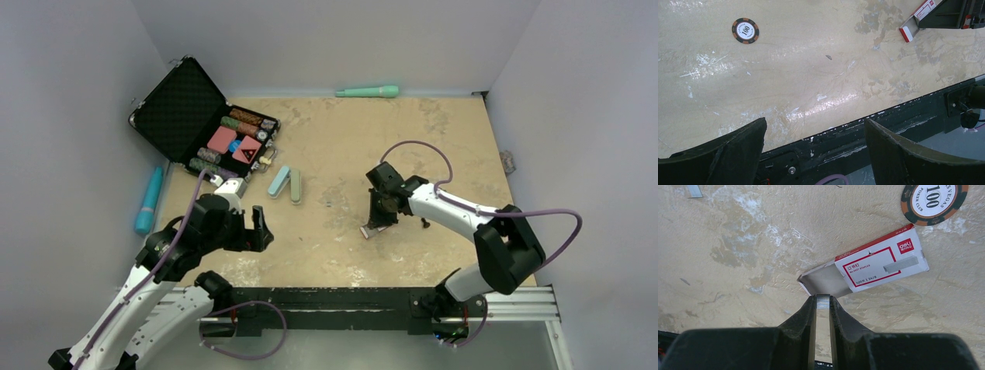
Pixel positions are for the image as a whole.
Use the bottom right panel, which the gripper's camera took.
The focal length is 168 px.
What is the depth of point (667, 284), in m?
0.24
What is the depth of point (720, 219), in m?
0.16
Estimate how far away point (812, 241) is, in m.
0.15
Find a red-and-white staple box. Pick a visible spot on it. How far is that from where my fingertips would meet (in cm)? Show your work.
Where the fingertips would meet: pixel (822, 309), depth ≈ 14.8 cm
Red-and-white staple box: pixel (877, 264), depth ≈ 14.1 cm
Forward = object depth − fingertip depth = 14.1 − 14.8 = -0.7 cm
Right of the fingertips ≈ 4.7 cm
Down from the fingertips ≈ -3.9 cm
Total distance = √(forward² + right² + down²) = √((-0.7)² + 4.7² + (-3.9)²) = 6.1 cm
